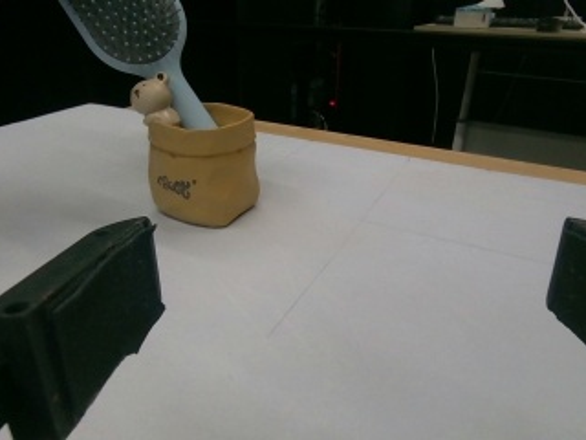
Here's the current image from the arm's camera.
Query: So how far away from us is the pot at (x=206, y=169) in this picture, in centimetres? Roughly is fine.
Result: 28 centimetres
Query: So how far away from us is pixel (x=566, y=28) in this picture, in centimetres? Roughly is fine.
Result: 110 centimetres
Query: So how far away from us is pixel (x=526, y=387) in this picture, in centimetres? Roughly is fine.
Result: 17 centimetres
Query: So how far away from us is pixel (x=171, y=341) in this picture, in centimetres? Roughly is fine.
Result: 21 centimetres
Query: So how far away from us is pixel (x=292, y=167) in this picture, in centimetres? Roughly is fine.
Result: 41 centimetres
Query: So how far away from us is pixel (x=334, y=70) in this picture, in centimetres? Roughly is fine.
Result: 197 centimetres
